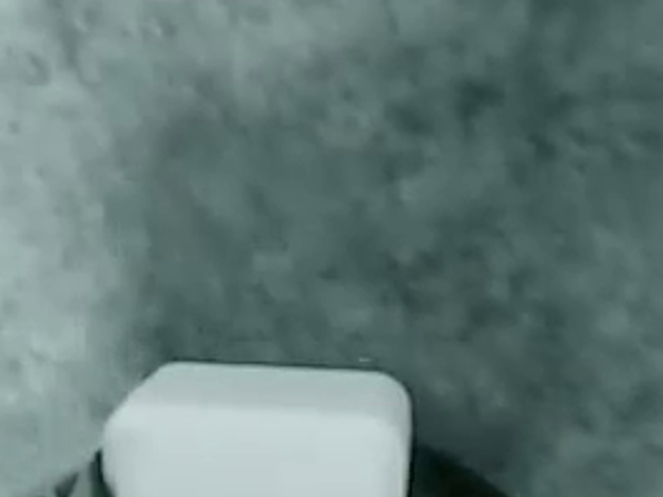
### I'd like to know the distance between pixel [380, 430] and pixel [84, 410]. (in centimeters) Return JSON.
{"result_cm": 5.5}

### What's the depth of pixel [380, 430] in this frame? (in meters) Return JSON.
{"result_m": 0.114}

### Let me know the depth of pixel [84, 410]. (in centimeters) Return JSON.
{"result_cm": 15.4}

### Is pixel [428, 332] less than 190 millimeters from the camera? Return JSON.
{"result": true}

